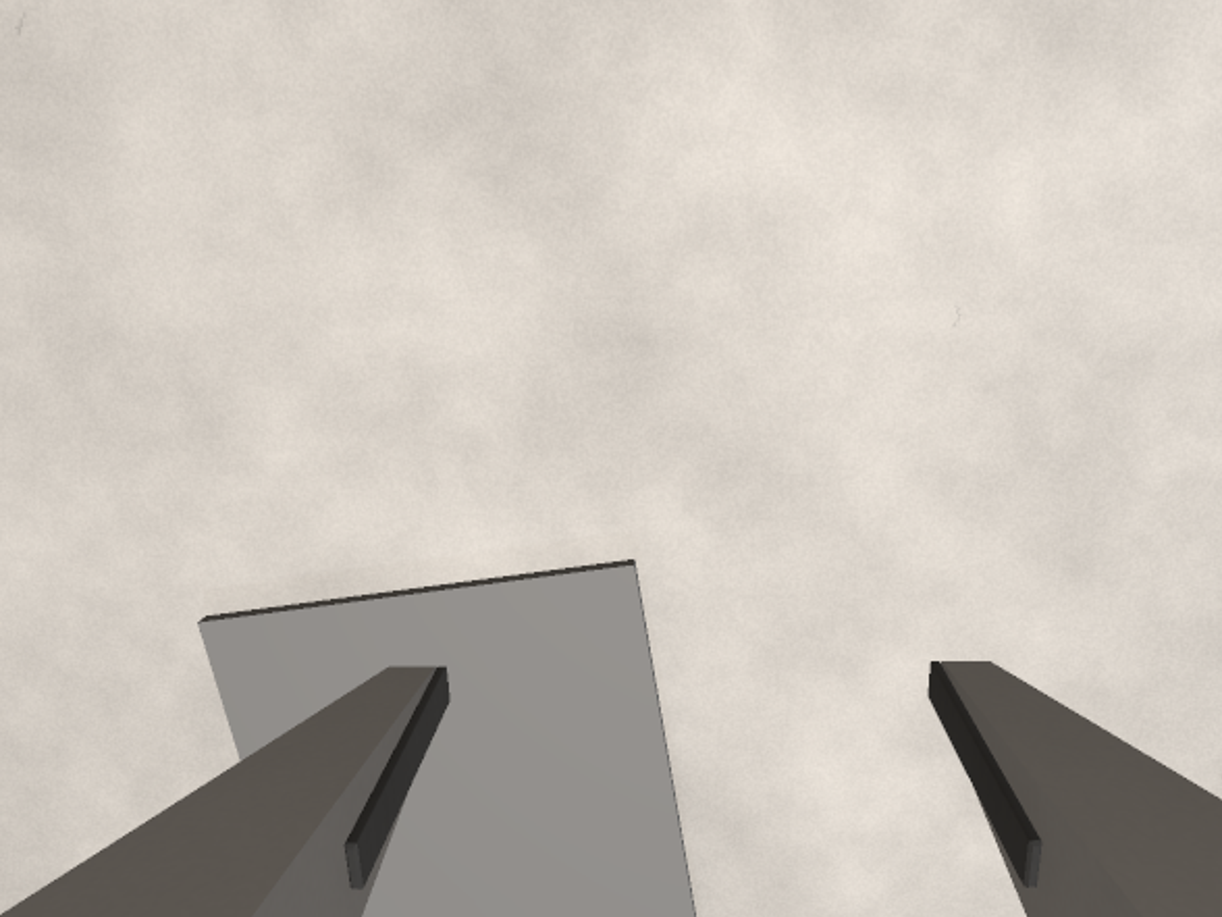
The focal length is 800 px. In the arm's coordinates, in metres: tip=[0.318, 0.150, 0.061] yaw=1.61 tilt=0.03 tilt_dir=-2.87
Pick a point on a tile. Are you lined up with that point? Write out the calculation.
Tile: pixel (512, 743)
Going straight down, the gripper lands at: (686, 483)
Offset right in the picture ≈ -0.043 m
Offset up in the picture ≈ -0.063 m
Picture right, in the arm's axes = (cos(yaw), sin(yaw)) = (cos(1.61), sin(1.61)) = (-0.039, 0.999)
Picture up, in the arm's axes = (-sin(yaw), cos(yaw)) = (-0.999, -0.039)
Move = offset right * picture right + offset up * picture up = -0.043 * (-0.039, 0.999) + (-0.063) * (-0.999, -0.039) = (0.065, -0.040) m
New position = tip + move = (0.318, 0.150) + (0.065, -0.040) = (0.383, 0.110) m
Length of the move = sqrt(0.065^2 + (-0.040)^2) = 0.076 m
Lined up (within 0.02 m)? 0.076 >= 0.02, so no
